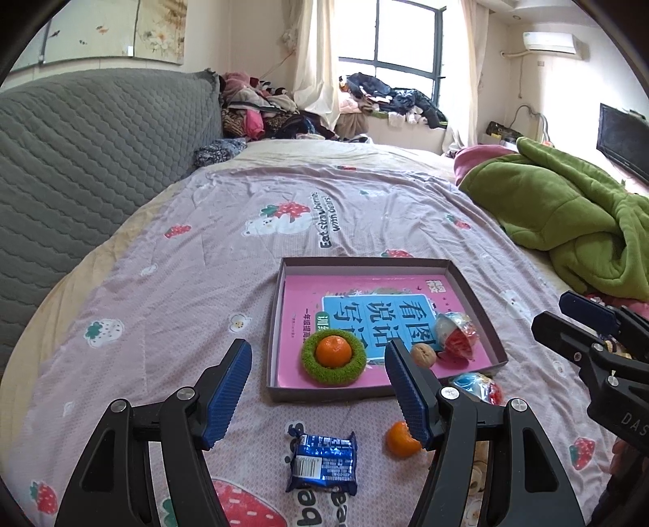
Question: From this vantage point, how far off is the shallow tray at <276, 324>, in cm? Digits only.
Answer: 31.5

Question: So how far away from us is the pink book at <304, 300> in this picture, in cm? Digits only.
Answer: 36.7

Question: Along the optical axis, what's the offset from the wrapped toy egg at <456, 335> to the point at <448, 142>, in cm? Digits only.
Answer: 209.2

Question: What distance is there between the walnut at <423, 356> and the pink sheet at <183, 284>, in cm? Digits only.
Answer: 37.6

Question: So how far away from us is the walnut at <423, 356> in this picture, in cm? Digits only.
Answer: 26.4

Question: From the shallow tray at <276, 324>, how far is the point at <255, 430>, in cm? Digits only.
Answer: 13.8

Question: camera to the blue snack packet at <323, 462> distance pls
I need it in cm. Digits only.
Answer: 17.8

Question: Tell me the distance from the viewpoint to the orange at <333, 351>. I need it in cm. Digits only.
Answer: 26.8

